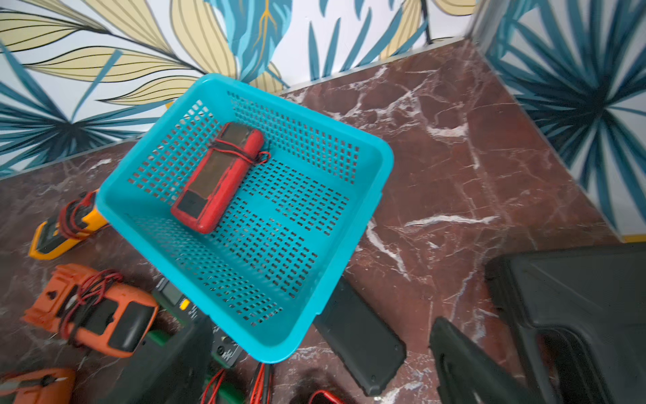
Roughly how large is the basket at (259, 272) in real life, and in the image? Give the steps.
Real span ≈ 26.8 cm
Opposite edges: (178, 287), (332, 119)
Span in pixels = √((332 - 178)² + (287 - 119)²) = 228 px
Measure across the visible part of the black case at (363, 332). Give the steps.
Real span ≈ 6.2 cm
Opposite edges: (338, 356), (379, 318)
Span in pixels = √((379 - 338)² + (356 - 318)²) = 56 px
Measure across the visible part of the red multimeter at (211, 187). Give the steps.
Real span ≈ 18.7 cm
Opposite edges: (184, 224), (256, 129)
Span in pixels = √((256 - 184)² + (224 - 129)²) = 119 px
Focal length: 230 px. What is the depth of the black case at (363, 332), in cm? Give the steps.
Distance = focal length × real span / span in pixels = 230 × 6.2 / 56 = 25.5 cm
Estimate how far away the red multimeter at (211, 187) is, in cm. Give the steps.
Distance = focal length × real span / span in pixels = 230 × 18.7 / 119 = 36.1 cm
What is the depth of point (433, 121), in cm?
40.9
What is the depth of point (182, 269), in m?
0.27
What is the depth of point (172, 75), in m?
0.45
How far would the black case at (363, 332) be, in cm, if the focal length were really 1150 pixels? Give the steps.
Distance = focal length × real span / span in pixels = 1150 × 6.2 / 56 = 127.3 cm
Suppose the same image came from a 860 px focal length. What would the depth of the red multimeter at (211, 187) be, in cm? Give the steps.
Distance = focal length × real span / span in pixels = 860 × 18.7 / 119 = 135.1 cm
